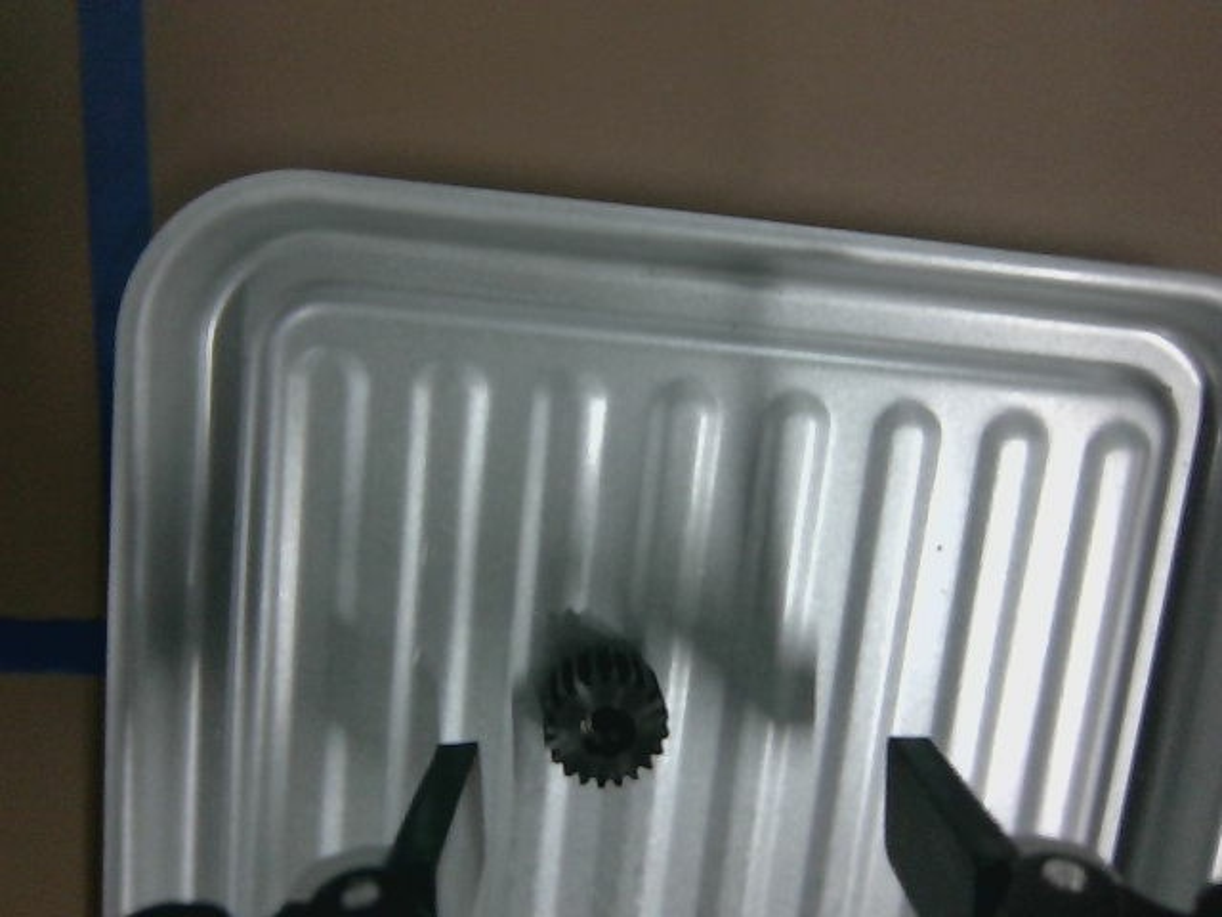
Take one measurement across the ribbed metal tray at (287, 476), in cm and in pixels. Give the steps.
Physical size ≈ 18.8 cm
Opposite edges: (112, 541), (1171, 573)
Size in the image = sqrt((1171 - 112)^2 + (573 - 541)^2) = 1059 px
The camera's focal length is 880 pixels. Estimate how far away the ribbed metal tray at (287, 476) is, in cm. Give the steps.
Depth = focal length * physical size / size in the image = 880 * 18.8 / 1059 = 15.6 cm
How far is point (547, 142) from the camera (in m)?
0.147
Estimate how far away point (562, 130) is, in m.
0.147
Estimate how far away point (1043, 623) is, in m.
0.166
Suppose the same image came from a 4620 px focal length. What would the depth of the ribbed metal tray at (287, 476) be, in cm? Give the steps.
Depth = focal length * physical size / size in the image = 4620 * 18.8 / 1059 = 82.0 cm
